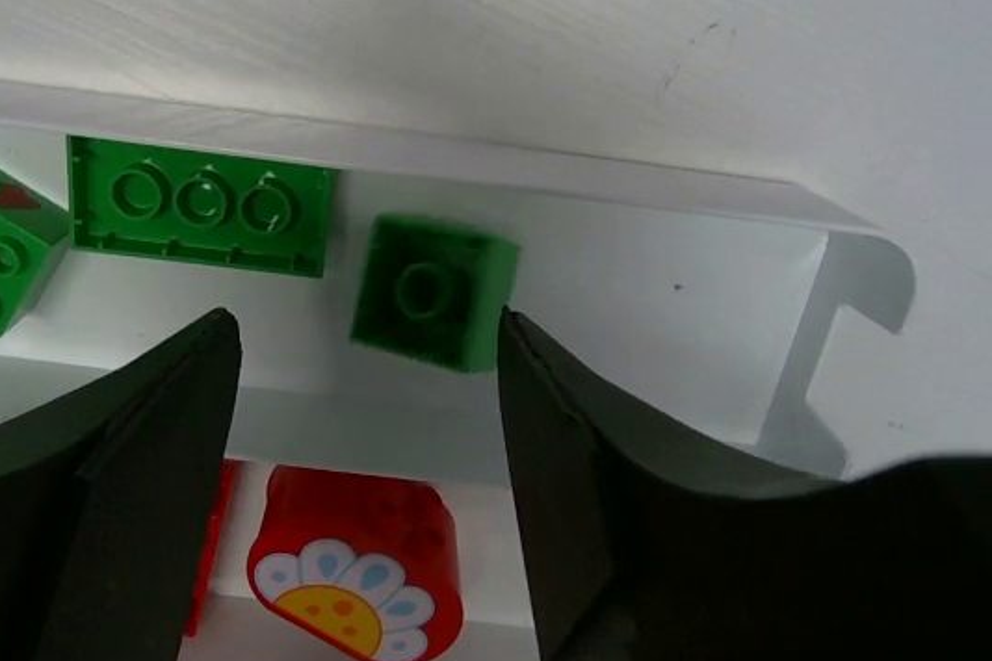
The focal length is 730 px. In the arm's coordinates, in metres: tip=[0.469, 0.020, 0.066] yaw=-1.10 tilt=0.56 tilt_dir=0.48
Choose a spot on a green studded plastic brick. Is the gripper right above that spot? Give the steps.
Green studded plastic brick: at (437, 288)
Where the gripper would land: (373, 266)
Error right in the image ≈ 0.016 m
Error up in the image ≈ -0.002 m
Image right, in the arm's axes = (cos(yaw), sin(yaw)) = (cos(-1.10), sin(-1.10)) = (0.454, -0.891)
Image up, in the arm's axes = (-sin(yaw), cos(yaw)) = (0.891, 0.454)
Move = error right × image right + error up × image up = 0.016 × (0.454, -0.891) + (-0.002) × (0.891, 0.454) = (0.005, -0.015) m
Goal = tip + move = (0.469, 0.020) + (0.005, -0.015) = (0.474, 0.005) m
Length of the move = √(0.005² + (-0.015)²) = 0.016 m
Lined up (within 0.02 m)? 0.016 < 0.02, so yes
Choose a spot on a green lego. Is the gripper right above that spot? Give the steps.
Green lego: at (147, 201)
Where the gripper would land: (373, 266)
Error right in the image ≈ -0.058 m
Error up in the image ≈ 0.015 m
Image right, in the arm's axes = (cos(yaw), sin(yaw)) = (cos(-1.10), sin(-1.10)) = (0.454, -0.891)
Image up, in the arm's axes = (-sin(yaw), cos(yaw)) = (0.891, 0.454)
Move = error right × image right + error up × image up = -0.058 × (0.454, -0.891) + 0.015 × (0.891, 0.454) = (-0.013, 0.058) m
Goal = tip + move = (0.469, 0.020) + (-0.013, 0.058) = (0.456, 0.078) m
Length of the move = √((-0.013)² + 0.058²) = 0.059 m
Lined up (within 0.02 m)? 0.059 ≥ 0.02, so no
